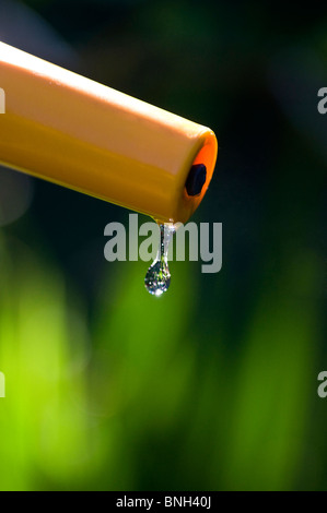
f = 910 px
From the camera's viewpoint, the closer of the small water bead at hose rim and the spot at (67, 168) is the spot at (67, 168).
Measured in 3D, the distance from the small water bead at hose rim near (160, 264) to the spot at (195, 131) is 4 cm.
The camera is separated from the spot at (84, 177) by 12 cm.
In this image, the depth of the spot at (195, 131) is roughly 12 cm.
